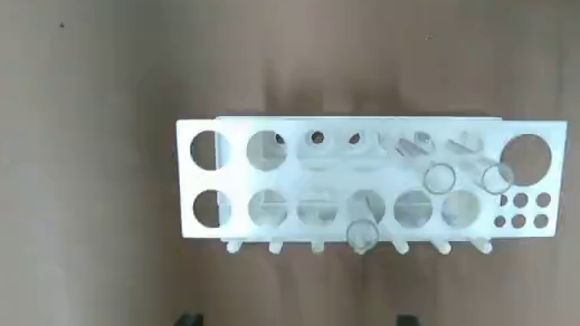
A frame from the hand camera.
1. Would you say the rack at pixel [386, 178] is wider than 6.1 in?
Nope
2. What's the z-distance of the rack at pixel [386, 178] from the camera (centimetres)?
That's 25 cm.
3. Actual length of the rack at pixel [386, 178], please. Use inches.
That's around 9 in.
